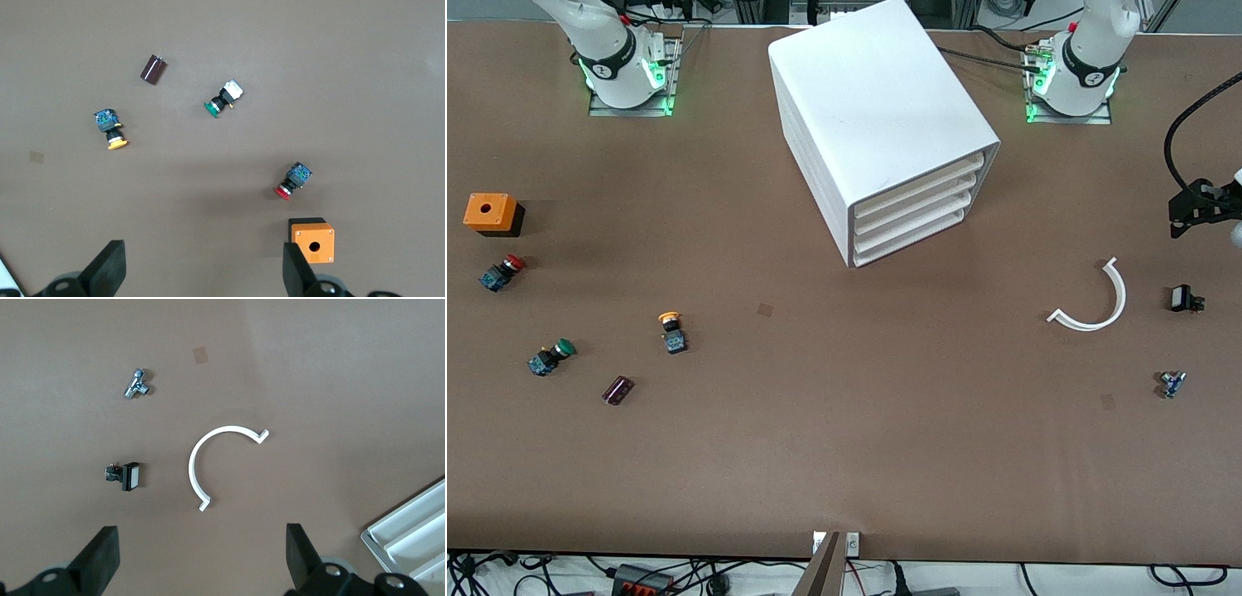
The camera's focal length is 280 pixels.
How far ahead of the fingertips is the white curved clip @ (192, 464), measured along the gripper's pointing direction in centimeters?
37.3 cm
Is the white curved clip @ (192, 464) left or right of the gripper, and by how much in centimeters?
4.6 cm left
